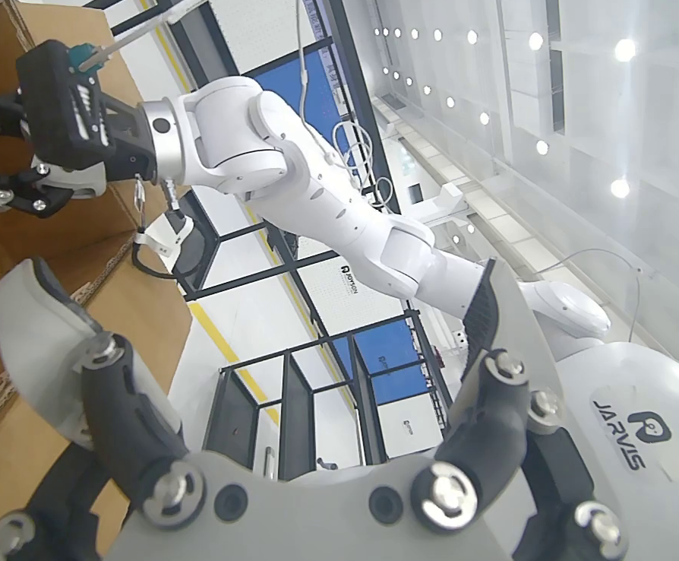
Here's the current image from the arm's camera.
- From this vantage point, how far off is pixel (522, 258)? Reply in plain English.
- 5.8 m from the camera.
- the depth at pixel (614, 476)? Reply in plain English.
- Looks like 0.3 m.
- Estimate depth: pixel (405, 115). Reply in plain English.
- About 6.6 m from the camera.
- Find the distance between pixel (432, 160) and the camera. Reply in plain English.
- Somewhere near 6.5 m.
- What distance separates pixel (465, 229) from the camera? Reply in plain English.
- That's 6.3 m.
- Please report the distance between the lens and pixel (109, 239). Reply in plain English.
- The depth is 0.4 m.
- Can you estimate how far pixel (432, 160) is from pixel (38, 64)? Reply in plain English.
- Roughly 6.9 m.
